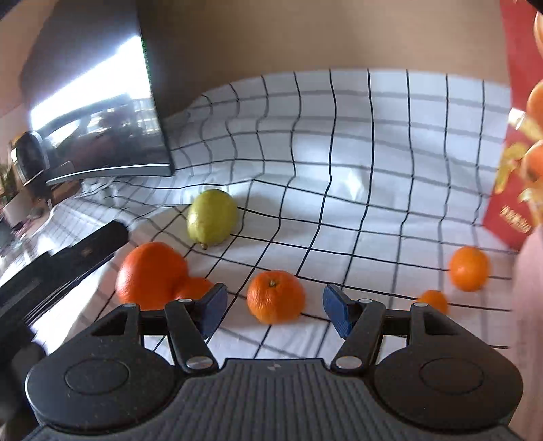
Prompt: Disregarding distance from the camera, which is smaller: the green fruit seen at 212,218 or the large orange seen at 276,296?
Response: The large orange.

Prompt: Would a person carrying the large orange seen at 276,296 over to the big orange seen at 468,264 have to move it toward the right or the left side of the photo?
Response: Right.

Prompt: If the gripper picked up the large orange seen at 276,296, would it bring it closer to the camera or farther from the camera to place it at the green fruit seen at 212,218?
Response: Farther.

Prompt: Could you check if the big orange seen at 468,264 is to the left or right of the green fruit seen at 212,218 in this image?
Response: Right.

Prompt: Considering only the vertical axis of the image, is the large orange seen at 276,296 down or up from the green fruit seen at 212,218?
Response: Down.

Prompt: The green fruit seen at 212,218 doesn't move, so does the big orange seen at 468,264 have to travel farther from the camera or closer to the camera to get to it?
Response: Farther.

